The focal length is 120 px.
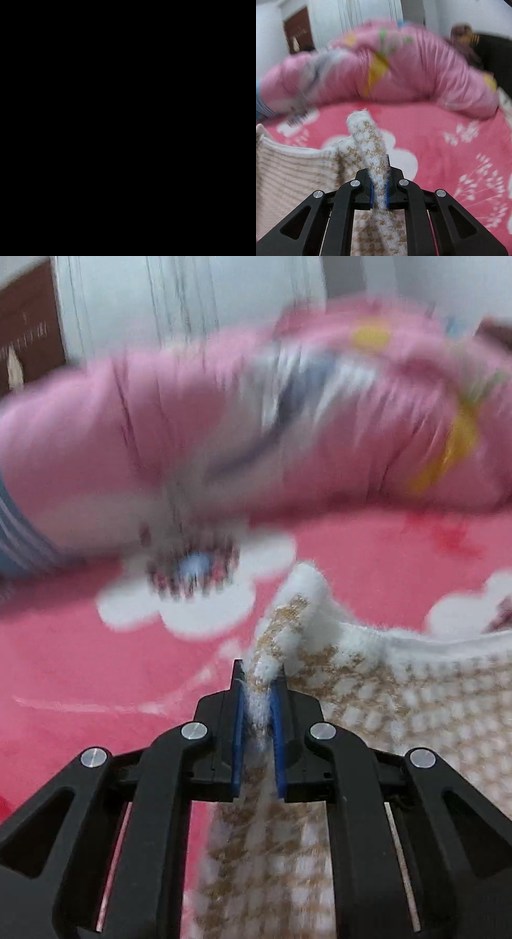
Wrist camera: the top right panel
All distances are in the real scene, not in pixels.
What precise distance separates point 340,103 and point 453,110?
445mm

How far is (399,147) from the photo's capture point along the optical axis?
29.0 centimetres

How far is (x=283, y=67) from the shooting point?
353mm

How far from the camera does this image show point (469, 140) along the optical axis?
10.75 inches

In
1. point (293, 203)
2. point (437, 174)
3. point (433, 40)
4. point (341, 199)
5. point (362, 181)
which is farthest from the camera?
point (433, 40)

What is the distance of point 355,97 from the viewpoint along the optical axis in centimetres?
48.2

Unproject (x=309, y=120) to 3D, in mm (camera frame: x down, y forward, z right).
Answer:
(-35, 432, -307)

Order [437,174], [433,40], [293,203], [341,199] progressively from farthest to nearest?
[433,40], [437,174], [293,203], [341,199]

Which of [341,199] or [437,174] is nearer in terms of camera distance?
[341,199]

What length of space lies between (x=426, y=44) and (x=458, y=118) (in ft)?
0.89

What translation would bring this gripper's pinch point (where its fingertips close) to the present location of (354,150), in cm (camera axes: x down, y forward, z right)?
(-1.2, 0.9, -3.0)

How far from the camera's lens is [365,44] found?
337 mm

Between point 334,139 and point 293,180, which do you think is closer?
point 293,180

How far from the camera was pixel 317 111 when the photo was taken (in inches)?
18.24

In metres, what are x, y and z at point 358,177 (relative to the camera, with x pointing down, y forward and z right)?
(0.037, 0.085, -0.019)

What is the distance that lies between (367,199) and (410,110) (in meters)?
0.37

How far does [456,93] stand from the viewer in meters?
0.34

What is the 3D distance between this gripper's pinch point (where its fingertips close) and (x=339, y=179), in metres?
0.05

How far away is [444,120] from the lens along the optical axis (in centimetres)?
34.5

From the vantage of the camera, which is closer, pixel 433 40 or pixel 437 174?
pixel 437 174

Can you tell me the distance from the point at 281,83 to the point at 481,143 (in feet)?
2.56

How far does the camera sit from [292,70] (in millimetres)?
351

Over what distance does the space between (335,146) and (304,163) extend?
2.33 inches

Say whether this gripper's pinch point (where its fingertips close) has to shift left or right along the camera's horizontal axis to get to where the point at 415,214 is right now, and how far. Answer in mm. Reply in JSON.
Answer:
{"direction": "right", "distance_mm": 21}

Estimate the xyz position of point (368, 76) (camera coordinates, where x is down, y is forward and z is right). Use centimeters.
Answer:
(-17.1, 37.6, -4.9)

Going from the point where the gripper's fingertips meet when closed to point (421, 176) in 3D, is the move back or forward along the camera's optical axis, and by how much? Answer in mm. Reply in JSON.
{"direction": "forward", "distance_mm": 94}

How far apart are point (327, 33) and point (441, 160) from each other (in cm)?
240.5
